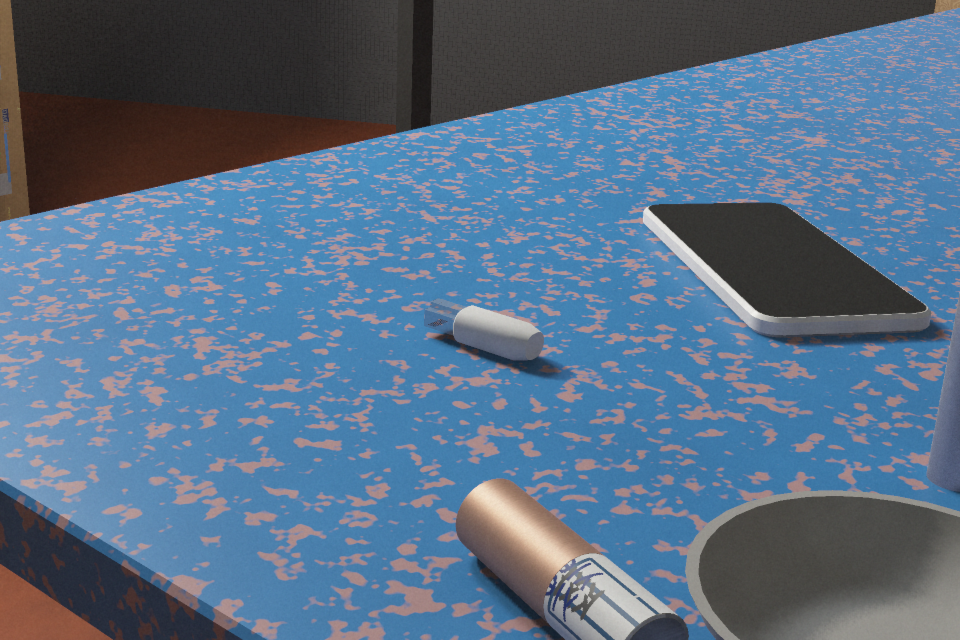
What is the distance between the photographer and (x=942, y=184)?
72.4 centimetres

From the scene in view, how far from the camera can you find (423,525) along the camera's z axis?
1.180ft

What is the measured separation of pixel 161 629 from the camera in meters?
0.334

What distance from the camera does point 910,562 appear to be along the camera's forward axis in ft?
1.092

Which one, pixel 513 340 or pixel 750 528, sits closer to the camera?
pixel 750 528

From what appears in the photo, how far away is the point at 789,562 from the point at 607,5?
3.503 metres

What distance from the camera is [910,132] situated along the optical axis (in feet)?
2.766

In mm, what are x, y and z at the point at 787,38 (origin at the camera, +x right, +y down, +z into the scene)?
(850, -778, 3619)

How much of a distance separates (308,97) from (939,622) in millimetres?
3788

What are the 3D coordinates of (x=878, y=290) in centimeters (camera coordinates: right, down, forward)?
(16.1, -1.2, 53.1)

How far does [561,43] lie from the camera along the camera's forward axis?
3.757m

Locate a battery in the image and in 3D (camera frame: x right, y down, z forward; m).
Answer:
(559, 569), at (0.019, 0.058, 0.307)

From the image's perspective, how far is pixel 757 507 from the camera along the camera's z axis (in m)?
0.332

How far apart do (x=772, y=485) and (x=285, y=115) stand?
3743 mm

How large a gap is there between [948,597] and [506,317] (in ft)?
0.640

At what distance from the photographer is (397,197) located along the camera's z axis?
65.8cm

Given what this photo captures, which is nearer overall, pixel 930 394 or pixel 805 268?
pixel 930 394

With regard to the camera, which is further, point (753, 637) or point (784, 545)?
point (784, 545)
